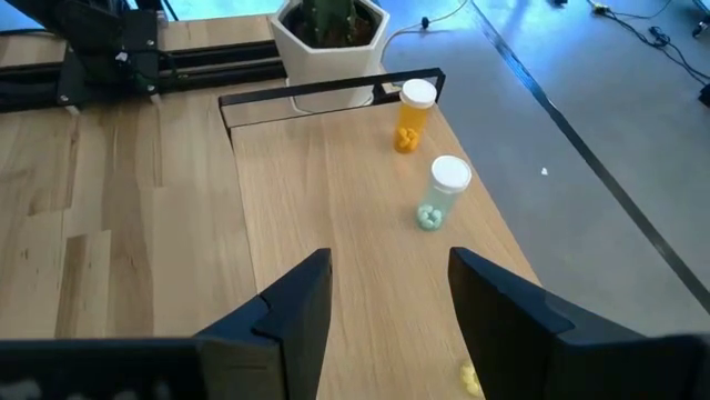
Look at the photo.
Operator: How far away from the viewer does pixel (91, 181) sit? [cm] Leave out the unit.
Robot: 43.3
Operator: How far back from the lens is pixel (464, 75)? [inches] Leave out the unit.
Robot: 78.4
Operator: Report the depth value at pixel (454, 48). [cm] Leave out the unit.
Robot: 211.0
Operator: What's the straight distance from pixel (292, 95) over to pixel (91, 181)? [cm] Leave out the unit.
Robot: 30.8
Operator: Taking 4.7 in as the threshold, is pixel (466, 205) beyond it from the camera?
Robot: Yep
